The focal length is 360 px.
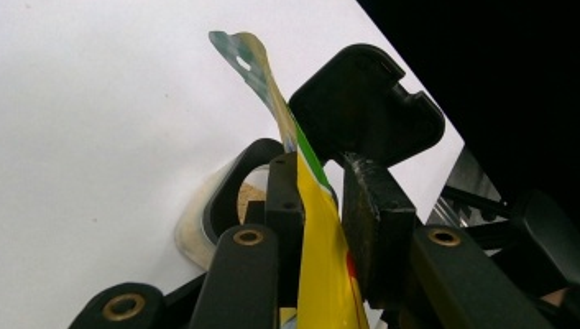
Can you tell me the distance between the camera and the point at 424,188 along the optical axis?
16.36 inches

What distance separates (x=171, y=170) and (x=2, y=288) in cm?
12.2

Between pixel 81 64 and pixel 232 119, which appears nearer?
pixel 81 64

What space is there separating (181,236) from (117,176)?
0.061 metres

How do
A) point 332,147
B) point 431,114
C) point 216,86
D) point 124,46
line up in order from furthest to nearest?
point 216,86 > point 124,46 > point 332,147 > point 431,114

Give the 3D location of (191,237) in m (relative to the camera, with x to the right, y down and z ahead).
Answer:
(-0.064, 0.048, 0.230)

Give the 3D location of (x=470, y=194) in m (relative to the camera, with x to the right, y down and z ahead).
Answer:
(0.725, 0.123, 1.428)

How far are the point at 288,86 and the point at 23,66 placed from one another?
0.211m

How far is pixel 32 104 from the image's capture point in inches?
9.11

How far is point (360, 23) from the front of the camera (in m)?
0.439

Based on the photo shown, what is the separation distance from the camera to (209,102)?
302 millimetres

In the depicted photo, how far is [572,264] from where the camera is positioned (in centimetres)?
40.3

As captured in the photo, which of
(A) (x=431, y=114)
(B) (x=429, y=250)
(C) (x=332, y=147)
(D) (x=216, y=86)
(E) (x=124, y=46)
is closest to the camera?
(B) (x=429, y=250)

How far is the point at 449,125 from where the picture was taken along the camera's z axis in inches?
18.85

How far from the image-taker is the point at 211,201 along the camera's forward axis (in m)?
0.199

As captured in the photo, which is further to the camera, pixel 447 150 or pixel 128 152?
pixel 447 150

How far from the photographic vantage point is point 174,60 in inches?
11.65

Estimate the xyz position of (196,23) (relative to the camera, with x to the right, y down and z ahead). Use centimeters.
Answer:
(-8.2, -12.3, 31.7)

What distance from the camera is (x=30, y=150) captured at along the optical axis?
22.3 cm

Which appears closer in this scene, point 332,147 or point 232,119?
point 332,147

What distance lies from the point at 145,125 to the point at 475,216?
1.613 m

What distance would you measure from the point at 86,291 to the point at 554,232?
0.469 m

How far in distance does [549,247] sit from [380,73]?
1.134ft
